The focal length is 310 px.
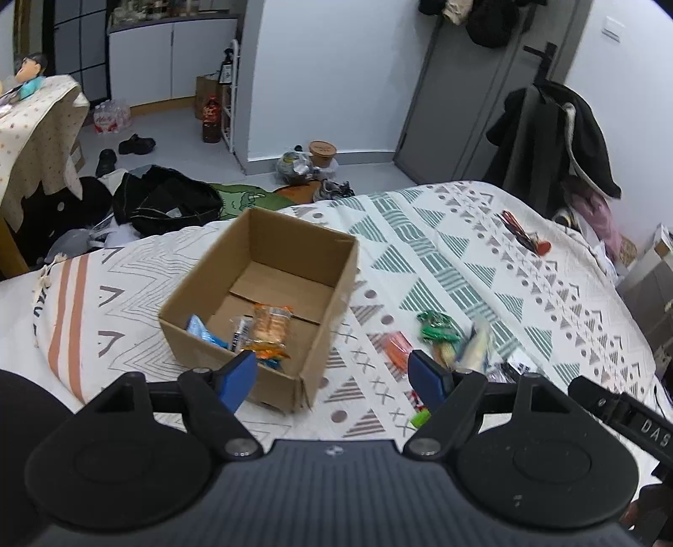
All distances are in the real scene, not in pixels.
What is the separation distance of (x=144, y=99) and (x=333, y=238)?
236.6 centimetres

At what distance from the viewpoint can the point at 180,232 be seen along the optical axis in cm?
45.0

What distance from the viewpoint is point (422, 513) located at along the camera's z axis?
40 millimetres

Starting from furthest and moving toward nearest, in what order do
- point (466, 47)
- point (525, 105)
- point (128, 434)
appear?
point (466, 47) → point (525, 105) → point (128, 434)

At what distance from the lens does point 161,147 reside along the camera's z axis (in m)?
1.484

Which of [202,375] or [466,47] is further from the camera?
[466,47]

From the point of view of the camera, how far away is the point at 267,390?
0.271 metres

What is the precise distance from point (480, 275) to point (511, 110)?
713 mm

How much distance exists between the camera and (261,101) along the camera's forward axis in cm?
118.3

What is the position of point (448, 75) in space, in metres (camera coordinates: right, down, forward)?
(0.586, -1.037, 1.266)

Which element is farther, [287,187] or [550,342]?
[287,187]

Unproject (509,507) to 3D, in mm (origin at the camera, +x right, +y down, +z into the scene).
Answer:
(31, 40, 37)

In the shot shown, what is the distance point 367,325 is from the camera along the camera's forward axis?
0.409 m

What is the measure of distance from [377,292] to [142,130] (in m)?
2.028

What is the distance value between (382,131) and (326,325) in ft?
5.282

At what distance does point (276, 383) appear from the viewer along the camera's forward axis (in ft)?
0.838

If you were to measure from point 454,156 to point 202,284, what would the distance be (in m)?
1.471

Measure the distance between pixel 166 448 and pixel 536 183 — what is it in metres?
0.942

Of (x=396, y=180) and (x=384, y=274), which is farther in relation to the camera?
(x=396, y=180)

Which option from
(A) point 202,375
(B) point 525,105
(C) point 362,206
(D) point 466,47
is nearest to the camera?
(A) point 202,375

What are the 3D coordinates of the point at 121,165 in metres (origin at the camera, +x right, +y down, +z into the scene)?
(-1.136, -0.611, 1.318)

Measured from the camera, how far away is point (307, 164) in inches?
53.16

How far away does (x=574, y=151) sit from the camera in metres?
0.652
